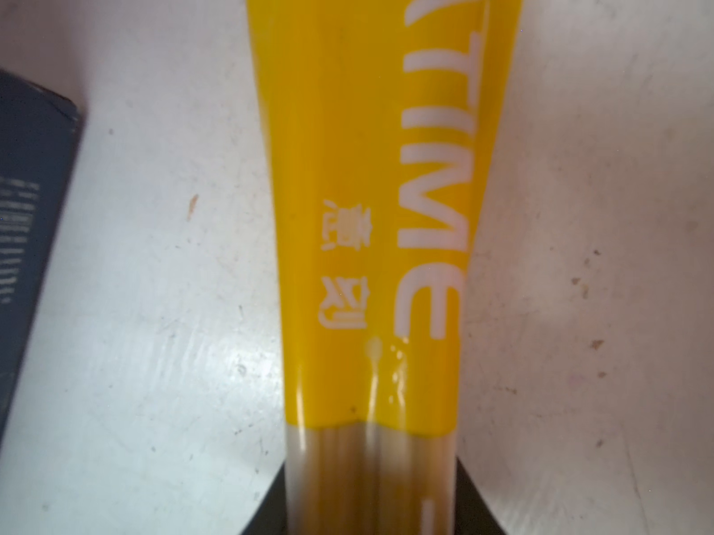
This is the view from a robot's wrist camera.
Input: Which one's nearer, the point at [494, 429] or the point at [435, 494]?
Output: The point at [435, 494]
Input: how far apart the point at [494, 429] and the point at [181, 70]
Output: 16.3 cm
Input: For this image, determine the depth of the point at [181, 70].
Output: 11.0 cm
